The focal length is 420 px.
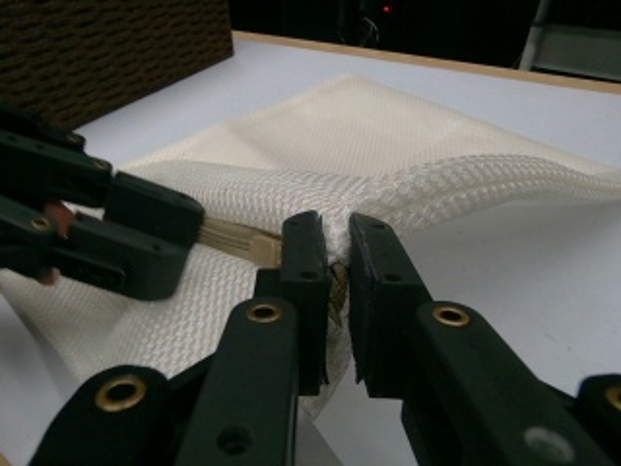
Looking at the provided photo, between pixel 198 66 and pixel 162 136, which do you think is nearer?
pixel 162 136

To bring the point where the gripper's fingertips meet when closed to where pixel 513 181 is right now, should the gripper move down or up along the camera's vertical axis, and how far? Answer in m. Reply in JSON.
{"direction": "up", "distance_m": 0.028}

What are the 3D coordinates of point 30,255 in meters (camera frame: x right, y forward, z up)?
(-0.101, 0.147, -0.008)

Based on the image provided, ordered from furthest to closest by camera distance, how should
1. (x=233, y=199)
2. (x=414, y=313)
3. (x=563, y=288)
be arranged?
1. (x=563, y=288)
2. (x=233, y=199)
3. (x=414, y=313)

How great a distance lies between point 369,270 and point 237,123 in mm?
340

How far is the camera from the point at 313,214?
0.123m

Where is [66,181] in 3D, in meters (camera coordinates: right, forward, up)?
(-0.108, 0.183, 0.023)

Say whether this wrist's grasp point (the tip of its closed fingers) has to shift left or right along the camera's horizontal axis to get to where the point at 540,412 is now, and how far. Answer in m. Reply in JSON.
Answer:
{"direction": "right", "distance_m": 0.023}

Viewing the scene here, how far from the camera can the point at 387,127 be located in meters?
0.368

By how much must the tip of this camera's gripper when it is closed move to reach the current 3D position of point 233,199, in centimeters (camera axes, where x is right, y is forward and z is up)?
(-3.6, 5.9, 2.0)

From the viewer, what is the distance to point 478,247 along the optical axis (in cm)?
25.4

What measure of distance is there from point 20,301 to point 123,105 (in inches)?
10.48

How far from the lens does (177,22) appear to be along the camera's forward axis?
1.497 feet

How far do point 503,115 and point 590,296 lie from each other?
0.207m

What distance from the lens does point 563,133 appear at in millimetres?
350

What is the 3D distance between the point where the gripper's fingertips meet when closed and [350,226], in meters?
0.013

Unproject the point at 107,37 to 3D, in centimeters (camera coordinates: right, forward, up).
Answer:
(-19.7, 40.0, 18.9)

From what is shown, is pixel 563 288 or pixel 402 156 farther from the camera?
pixel 402 156

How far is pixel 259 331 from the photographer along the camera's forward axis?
0.067 metres

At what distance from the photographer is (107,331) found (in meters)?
0.201

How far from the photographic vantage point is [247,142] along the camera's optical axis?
362mm

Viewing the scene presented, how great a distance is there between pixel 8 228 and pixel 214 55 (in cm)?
43.1

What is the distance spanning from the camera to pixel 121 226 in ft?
0.540

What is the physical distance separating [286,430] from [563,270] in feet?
0.777

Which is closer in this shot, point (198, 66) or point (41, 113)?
point (41, 113)

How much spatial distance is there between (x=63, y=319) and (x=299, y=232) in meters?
0.181

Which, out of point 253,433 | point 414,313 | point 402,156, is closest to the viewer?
point 253,433
